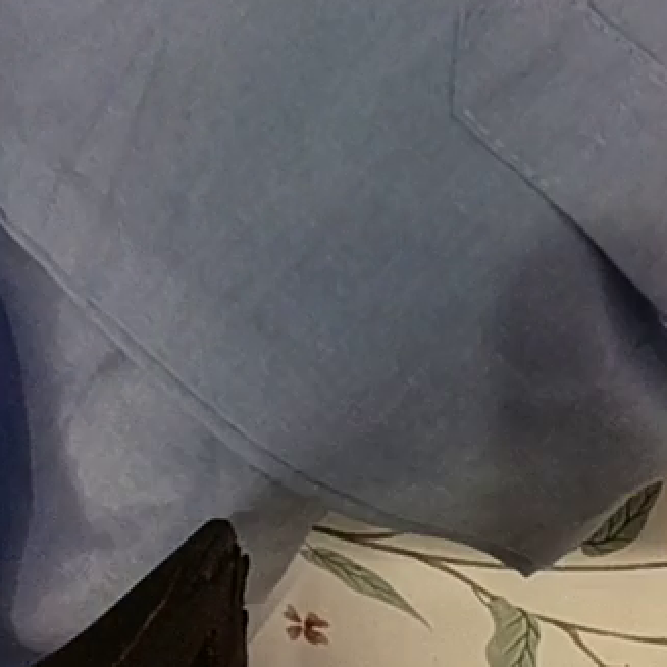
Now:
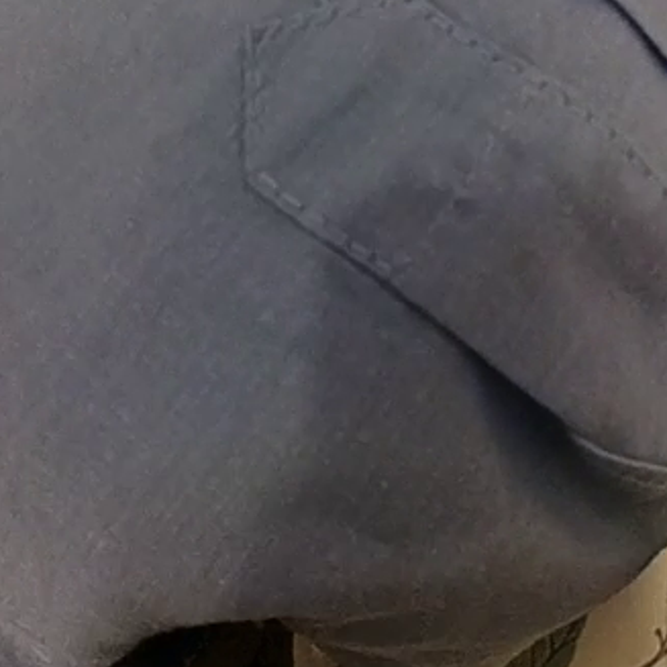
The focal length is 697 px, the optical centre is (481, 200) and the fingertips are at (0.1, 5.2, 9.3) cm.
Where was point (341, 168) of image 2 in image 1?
[520, 113]
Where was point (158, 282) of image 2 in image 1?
[383, 176]
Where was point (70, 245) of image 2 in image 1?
[314, 145]
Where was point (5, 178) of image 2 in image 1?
[261, 94]
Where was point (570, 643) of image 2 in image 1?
[643, 514]
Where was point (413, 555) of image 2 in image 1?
[535, 381]
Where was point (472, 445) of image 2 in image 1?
[590, 313]
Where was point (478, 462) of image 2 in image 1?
[593, 326]
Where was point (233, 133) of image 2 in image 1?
[445, 80]
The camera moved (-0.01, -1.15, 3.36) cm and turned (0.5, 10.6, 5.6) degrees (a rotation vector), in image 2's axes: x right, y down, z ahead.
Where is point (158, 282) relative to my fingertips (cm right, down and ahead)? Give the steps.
Match in image 1: (383, 176)
Lens distortion: large, but it mostly cancels out here
Without the rotation = (383, 176) rotated by (-0.5, -10.6, -5.6) degrees = (245, 198)
Disparity in x = 245 - 158 = 87 px
Pixels from centre = 245 - 481 = -236 px
Depth = (focal length * move right - pixels from centre * move ahead) / disparity = (697 * (-0.01) - (-236) * 3.36) / 87 = (-6.97 - (-792.96)) / 87 = 785.99 / 87 = 9.0 cm
Right of the camera: about -4.5 cm
Down from the camera: about 1.2 cm
From the fingertips = (right, down, depth) - fingertips = (-4.5, 1.2, 9.0) - (0.1, 5.2, 9.3) = (-4.6, -4.0, -0.3) cm
Between the fingers? no
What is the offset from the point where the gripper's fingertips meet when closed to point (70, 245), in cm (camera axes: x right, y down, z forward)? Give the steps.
Match in image 1: (314, 145)
Lens distortion: too large to triangulate
Depth by eye: about 8.4 cm
Right of the camera: about -5.7 cm
Down from the camera: about 0.6 cm
From the fingertips = (right, down, depth) - fingertips = (-5.7, 0.6, 8.4) - (0.1, 5.2, 9.3) = (-5.8, -4.6, -0.9) cm
Between the fingers? no
